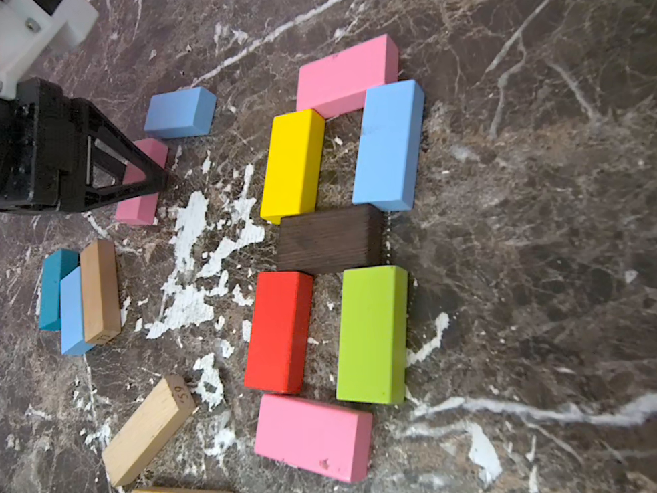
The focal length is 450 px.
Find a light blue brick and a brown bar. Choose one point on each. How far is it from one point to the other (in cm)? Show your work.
Light blue brick: pixel (396, 102), depth ≈ 23.2 cm
Brown bar: pixel (329, 241), depth ≈ 23.8 cm
Gap in the image plane ≈ 7.5 cm
Depth gap = 23.8 - 23.2 = 0.6 cm
Distance = sqrt(gap in the image plane^2 + depth gap^2) = sqrt(7.5^2 + 0.6^2) = 7.5 cm
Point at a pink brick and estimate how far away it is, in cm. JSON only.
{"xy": [315, 436], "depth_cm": 21.8}
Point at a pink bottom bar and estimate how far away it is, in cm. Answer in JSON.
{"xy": [137, 211], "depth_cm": 33.8}
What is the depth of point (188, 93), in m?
0.33
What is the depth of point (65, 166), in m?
0.26
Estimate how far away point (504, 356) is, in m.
0.20
